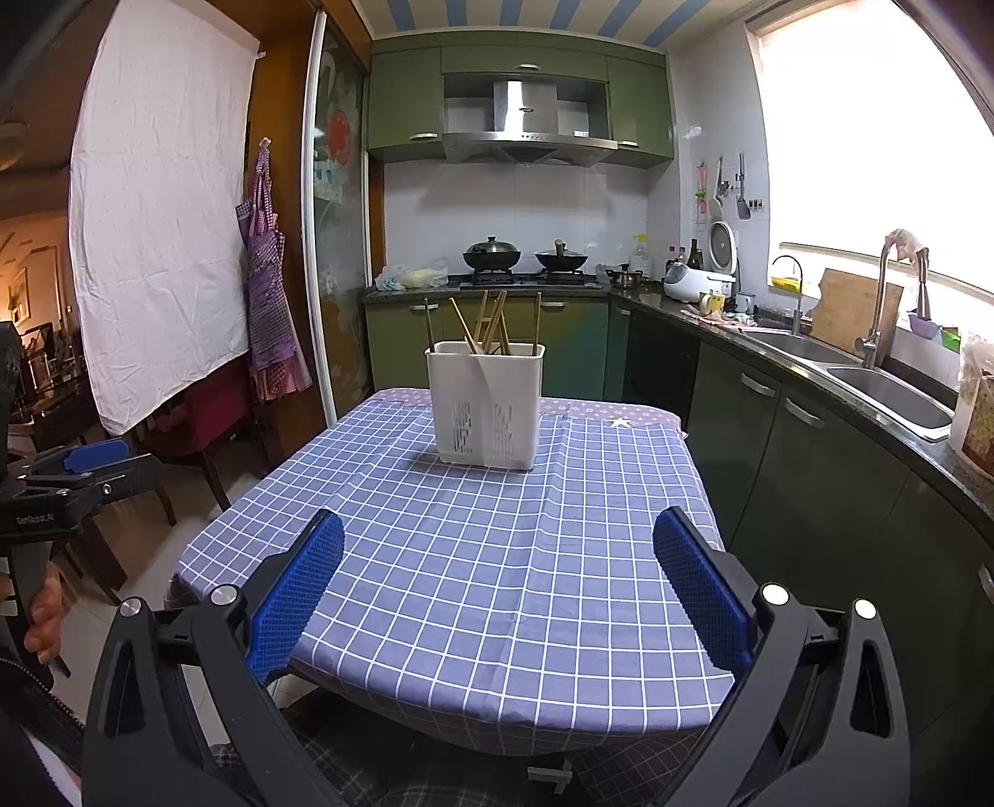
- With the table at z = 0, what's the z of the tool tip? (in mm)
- 196 millimetres
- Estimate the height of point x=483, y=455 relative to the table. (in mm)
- 17 millimetres
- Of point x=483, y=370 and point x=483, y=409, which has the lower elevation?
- point x=483, y=409
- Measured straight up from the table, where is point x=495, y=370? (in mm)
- 139 millimetres
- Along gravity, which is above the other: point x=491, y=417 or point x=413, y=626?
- point x=491, y=417
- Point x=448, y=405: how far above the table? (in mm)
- 88 millimetres
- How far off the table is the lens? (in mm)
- 282 millimetres
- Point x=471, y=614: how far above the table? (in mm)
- 0 millimetres
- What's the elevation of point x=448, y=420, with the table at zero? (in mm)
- 66 millimetres
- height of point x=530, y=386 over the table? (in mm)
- 121 millimetres
